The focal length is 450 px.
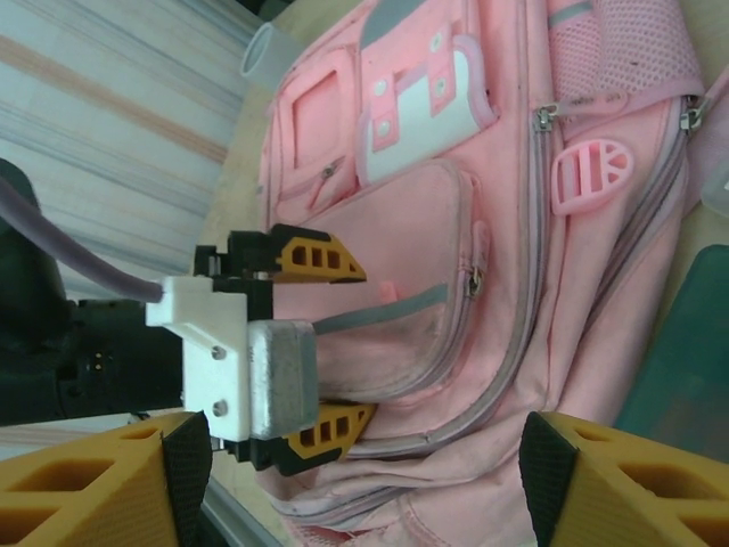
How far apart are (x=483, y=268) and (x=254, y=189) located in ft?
1.522

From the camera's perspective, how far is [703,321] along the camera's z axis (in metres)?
0.177

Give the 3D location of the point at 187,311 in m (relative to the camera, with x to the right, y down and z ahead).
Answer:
(-0.059, 0.014, 0.152)

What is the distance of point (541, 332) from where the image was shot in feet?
0.704

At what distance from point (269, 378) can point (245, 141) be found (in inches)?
24.66

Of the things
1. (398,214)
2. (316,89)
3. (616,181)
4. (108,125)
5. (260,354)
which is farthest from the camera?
(108,125)

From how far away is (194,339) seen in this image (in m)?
0.161

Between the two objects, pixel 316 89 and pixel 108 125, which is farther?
pixel 108 125

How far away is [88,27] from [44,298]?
0.717 m

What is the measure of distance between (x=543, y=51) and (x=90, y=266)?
0.813 feet

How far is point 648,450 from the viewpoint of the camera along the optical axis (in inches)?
2.86

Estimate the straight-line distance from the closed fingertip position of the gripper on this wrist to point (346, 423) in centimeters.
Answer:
15.8

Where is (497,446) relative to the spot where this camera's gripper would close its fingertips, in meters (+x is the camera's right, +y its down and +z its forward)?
(0.062, 0.047, 0.112)

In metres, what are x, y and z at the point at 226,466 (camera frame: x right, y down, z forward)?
(-0.140, 0.203, 0.462)

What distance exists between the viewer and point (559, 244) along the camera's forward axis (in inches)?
8.68

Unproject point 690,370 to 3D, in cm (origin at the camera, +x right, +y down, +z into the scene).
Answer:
(13.0, 4.0, 17.6)

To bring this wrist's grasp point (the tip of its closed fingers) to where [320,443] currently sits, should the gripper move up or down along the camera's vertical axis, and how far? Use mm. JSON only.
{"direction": "down", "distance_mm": 54}

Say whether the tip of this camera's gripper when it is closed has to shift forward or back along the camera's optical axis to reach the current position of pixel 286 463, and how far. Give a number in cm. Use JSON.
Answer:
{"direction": "forward", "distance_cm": 12.2}

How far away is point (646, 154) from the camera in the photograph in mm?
209

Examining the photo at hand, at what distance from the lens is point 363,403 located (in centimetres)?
25.4

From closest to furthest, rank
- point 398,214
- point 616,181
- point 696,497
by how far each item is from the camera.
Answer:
point 696,497 → point 616,181 → point 398,214

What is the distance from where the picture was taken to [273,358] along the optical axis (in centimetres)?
16.4

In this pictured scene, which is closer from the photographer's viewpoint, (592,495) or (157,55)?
(592,495)

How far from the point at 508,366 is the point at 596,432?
13.9cm

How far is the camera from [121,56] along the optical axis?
72.0cm

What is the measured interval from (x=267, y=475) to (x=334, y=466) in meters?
0.046

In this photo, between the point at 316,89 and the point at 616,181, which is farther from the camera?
the point at 316,89
